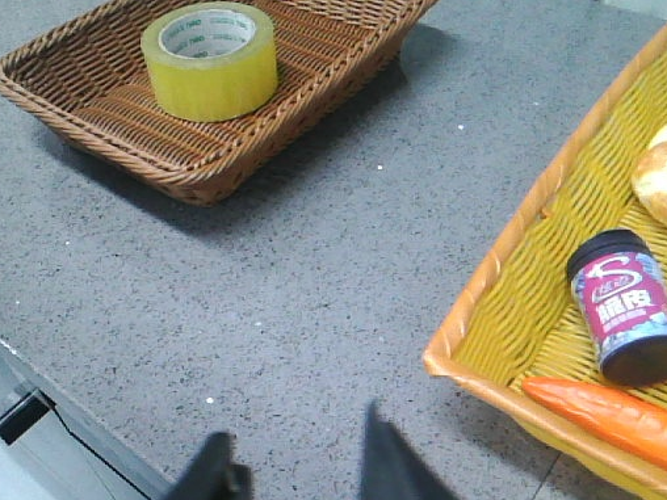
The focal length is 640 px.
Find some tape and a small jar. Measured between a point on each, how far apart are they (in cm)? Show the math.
Tape: pixel (219, 83), depth ≈ 51.6 cm
Small jar: pixel (645, 347), depth ≈ 33.4 cm
Gap in the image plane ≈ 30.8 cm
Depth gap = 51.6 − 33.4 = 18.2 cm
Distance = √(gap in the image plane² + depth gap²) = √(30.8² + 18.2²) = 35.8 cm
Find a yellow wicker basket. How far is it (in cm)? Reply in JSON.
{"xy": [514, 326], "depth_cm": 36.4}
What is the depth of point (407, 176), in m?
0.507
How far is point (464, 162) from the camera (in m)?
0.513
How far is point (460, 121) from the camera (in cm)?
54.8
